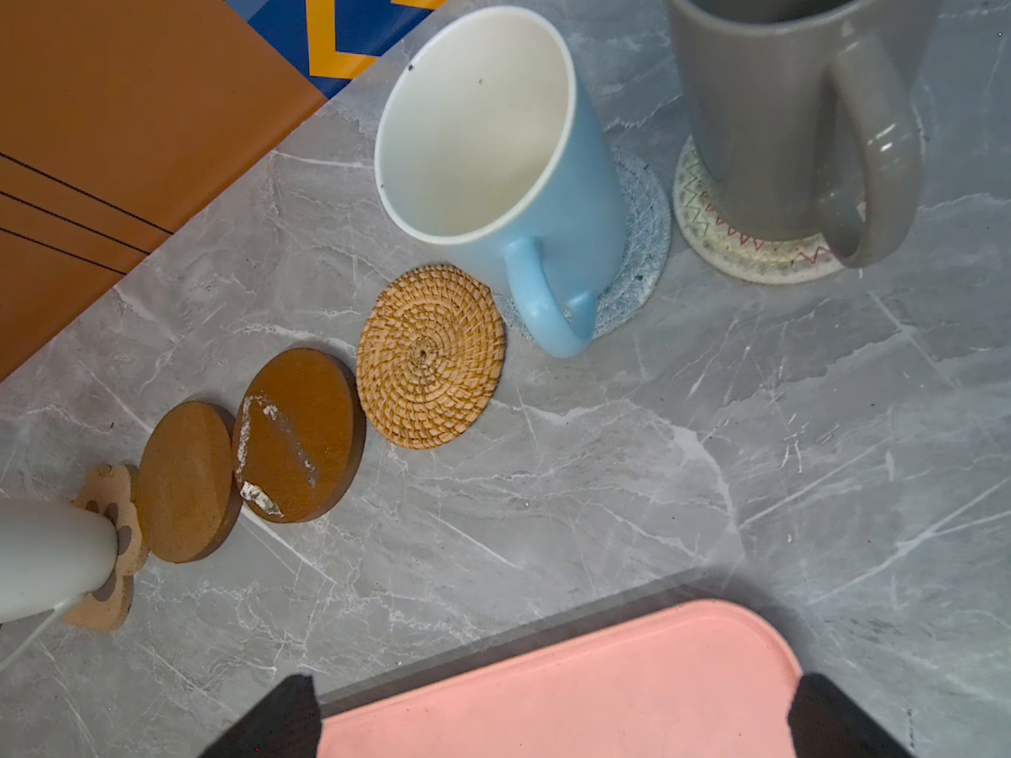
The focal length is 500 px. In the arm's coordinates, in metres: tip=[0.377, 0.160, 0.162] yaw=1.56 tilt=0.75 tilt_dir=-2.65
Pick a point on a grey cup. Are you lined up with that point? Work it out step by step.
Grey cup: pixel (790, 104)
Going straight down, the gripper lands at: (688, 587)
Error right in the picture ≈ 0.052 m
Error up in the picture ≈ 0.144 m
Picture right, in the arm's axes = (cos(yaw), sin(yaw)) = (cos(1.56), sin(1.56)) = (0.011, 1.000)
Picture up, in the arm's axes = (-sin(yaw), cos(yaw)) = (-1.000, 0.011)
Move = error right × picture right + error up × picture up = 0.052 × (0.011, 1.000) + 0.144 × (-1.000, 0.011) = (-0.143, 0.054) m
Target = tip + move = (0.377, 0.160) + (-0.143, 0.054) = (0.234, 0.214) m
Distance to move = √((-0.143)² + 0.054²) = 0.153 m
Lined up (within 0.02 m)? 0.153 ≥ 0.02, so no
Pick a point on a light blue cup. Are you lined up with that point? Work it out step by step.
Light blue cup: pixel (497, 143)
Going straight down, the gripper lands at: (688, 587)
Error right in the picture ≈ -0.062 m
Error up in the picture ≈ 0.183 m
Picture right, in the arm's axes = (cos(yaw), sin(yaw)) = (cos(1.56), sin(1.56)) = (0.011, 1.000)
Picture up, in the arm's axes = (-sin(yaw), cos(yaw)) = (-1.000, 0.011)
Move = error right × picture right + error up × picture up = -0.062 × (0.011, 1.000) + 0.183 × (-1.000, 0.011) = (-0.184, -0.060) m
Target = tip + move = (0.377, 0.160) + (-0.184, -0.060) = (0.193, 0.100) m
Distance to move = √((-0.184)² + (-0.060)²) = 0.194 m
Lined up (within 0.02 m)? 0.194 ≥ 0.02, so no
